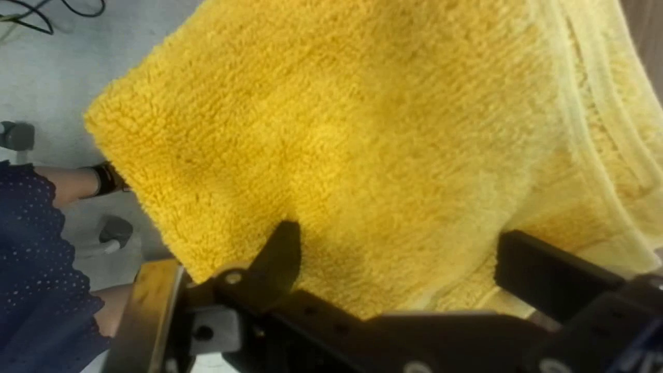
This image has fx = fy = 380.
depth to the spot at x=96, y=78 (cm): 83.6
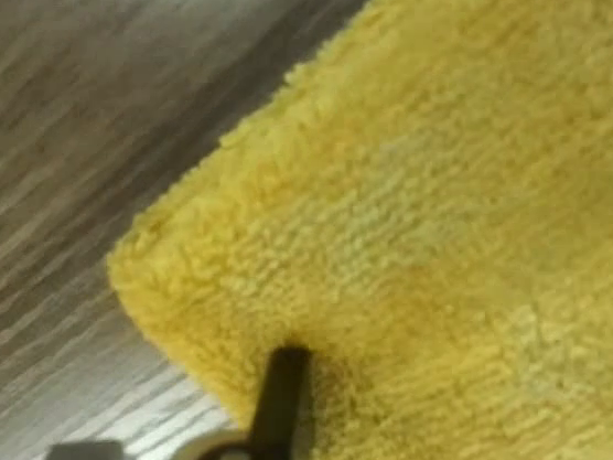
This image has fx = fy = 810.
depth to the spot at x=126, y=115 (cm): 16.5
